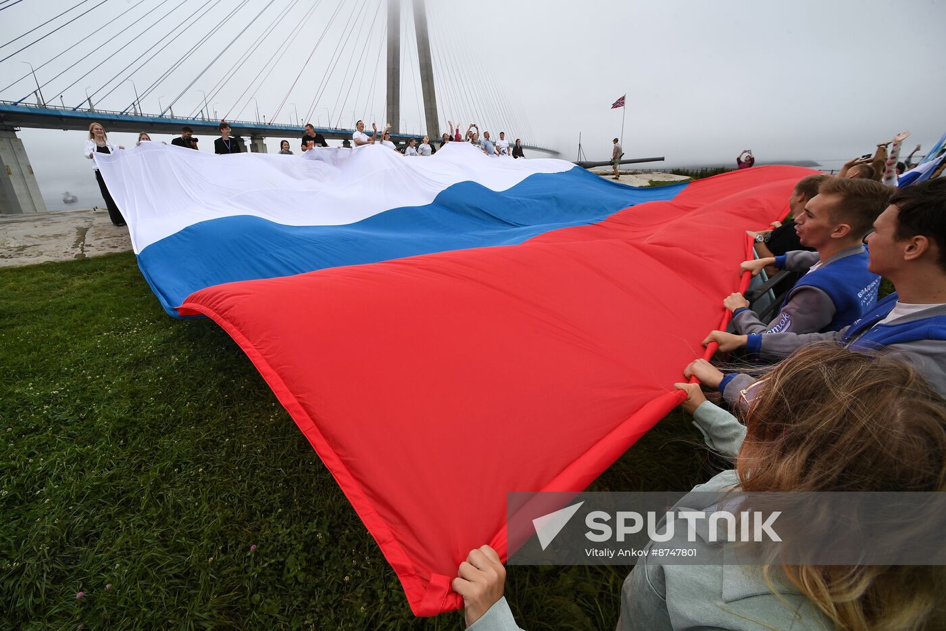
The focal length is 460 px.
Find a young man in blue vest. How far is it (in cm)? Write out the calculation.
Position in the image: (825, 266)
Opposite edges: (757, 352), (876, 183)
Size in the image = sqrt((876 - 757)^2 + (352 - 183)^2) = 207 px
Actual size: about 77.1 cm
Distance from the camera = focal length * actual size / size in the image = 460 * 77.1 / 207 = 171.3 cm
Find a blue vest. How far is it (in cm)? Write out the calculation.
Position in the image: (844, 288)
Opposite edges: (788, 293), (879, 287)
Size in the image = sqrt((879 - 788)^2 + (293 - 287)^2) = 91 px
Actual size: about 33.1 cm
Distance from the camera = focal length * actual size / size in the image = 460 * 33.1 / 91 = 167.3 cm
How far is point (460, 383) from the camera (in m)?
1.440
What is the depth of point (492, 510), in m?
1.198
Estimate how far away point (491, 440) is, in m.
1.321
